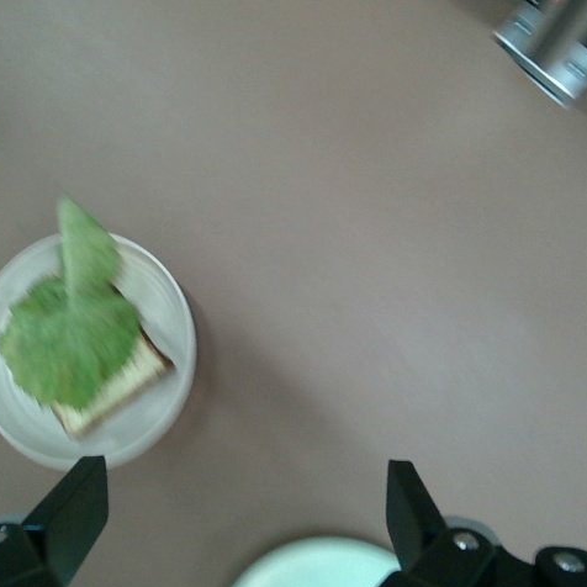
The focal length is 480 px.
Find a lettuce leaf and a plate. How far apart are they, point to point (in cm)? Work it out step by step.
Lettuce leaf: pixel (67, 338), depth ≈ 37.8 cm
Plate: pixel (28, 426), depth ≈ 40.9 cm
Gap across the image ≈ 9.2 cm
Depth gap = 40.9 − 37.8 = 3.1 cm
Straight-line distance = √(gap across the image² + depth gap²) = √(9.2² + 3.1²) = 9.7 cm
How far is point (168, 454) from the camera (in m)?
0.406
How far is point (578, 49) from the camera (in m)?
0.393
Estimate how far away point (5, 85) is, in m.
0.463
